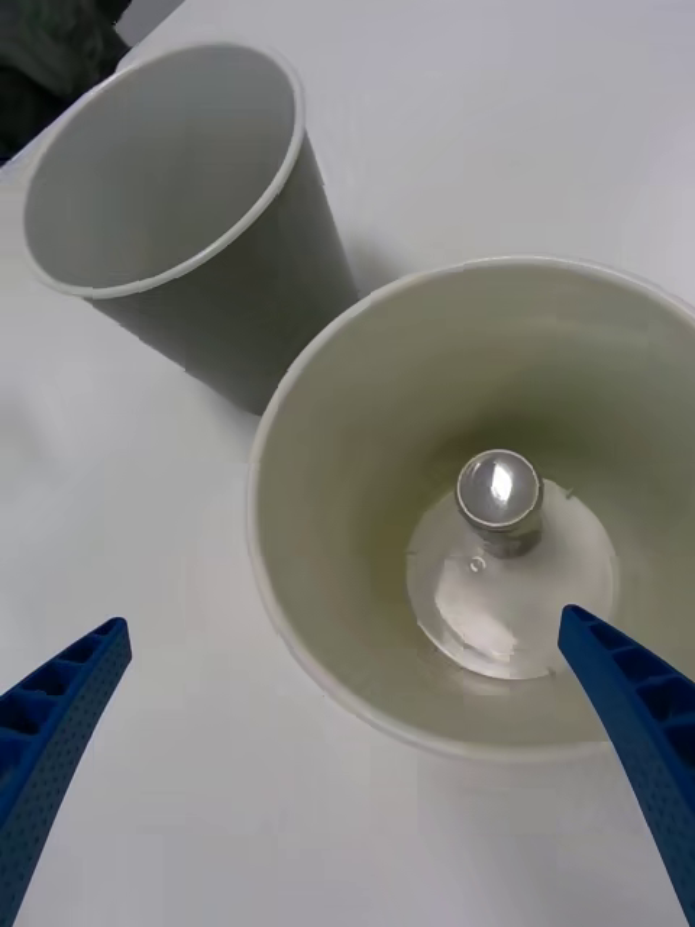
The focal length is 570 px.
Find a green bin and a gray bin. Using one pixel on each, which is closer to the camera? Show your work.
Green bin: at (310, 581), depth ≈ 27.7 cm
Gray bin: at (175, 187), depth ≈ 45.3 cm
Compare the depths: 27.7 < 45.3
Answer: green bin
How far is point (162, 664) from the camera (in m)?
0.48
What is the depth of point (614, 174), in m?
0.51
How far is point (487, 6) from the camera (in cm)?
63.3
